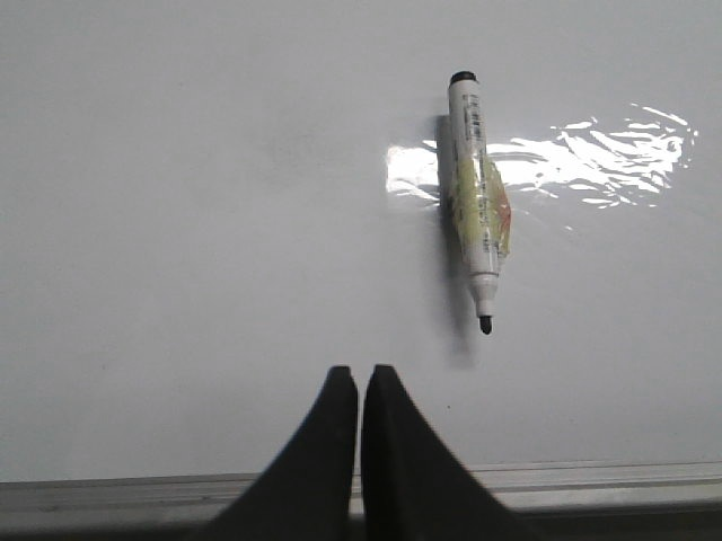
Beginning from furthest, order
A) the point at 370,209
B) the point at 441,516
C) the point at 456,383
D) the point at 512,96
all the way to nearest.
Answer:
the point at 512,96 → the point at 370,209 → the point at 456,383 → the point at 441,516

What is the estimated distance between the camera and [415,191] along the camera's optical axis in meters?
0.281

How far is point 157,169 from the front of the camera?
28.0 centimetres

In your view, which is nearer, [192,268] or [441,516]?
[441,516]

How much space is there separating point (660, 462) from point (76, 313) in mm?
269

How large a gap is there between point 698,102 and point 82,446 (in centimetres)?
34.8

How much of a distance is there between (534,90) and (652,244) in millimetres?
100

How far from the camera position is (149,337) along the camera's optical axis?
0.255 metres

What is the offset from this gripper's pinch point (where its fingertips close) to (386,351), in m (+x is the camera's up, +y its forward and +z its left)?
(-0.015, 0.140, -0.012)

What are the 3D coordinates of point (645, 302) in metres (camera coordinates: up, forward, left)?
(-0.026, 0.267, -0.135)

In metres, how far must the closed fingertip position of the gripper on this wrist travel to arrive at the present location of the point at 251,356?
0.147

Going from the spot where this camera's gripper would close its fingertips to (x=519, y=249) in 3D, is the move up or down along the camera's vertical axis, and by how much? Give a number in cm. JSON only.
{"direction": "up", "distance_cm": 3.2}

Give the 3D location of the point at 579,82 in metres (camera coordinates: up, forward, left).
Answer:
(0.089, 0.303, -0.118)

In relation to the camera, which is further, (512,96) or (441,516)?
(512,96)

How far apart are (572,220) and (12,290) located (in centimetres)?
26.9

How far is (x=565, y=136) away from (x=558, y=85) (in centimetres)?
3.1

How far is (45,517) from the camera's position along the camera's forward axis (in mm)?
227

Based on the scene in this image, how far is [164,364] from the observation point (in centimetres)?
25.1

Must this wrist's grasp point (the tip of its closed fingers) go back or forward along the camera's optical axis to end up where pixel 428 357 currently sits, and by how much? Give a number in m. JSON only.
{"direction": "forward", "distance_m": 0.140}

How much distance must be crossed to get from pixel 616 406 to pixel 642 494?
0.119ft

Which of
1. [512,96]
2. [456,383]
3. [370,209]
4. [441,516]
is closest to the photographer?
[441,516]

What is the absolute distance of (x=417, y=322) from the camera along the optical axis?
261 mm

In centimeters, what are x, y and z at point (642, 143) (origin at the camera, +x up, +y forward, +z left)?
(5.5, 29.3, -14.7)

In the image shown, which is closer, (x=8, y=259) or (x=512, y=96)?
(x=8, y=259)

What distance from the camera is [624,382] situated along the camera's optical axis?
25.5 centimetres

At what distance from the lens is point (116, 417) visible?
244mm

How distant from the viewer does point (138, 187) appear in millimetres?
277
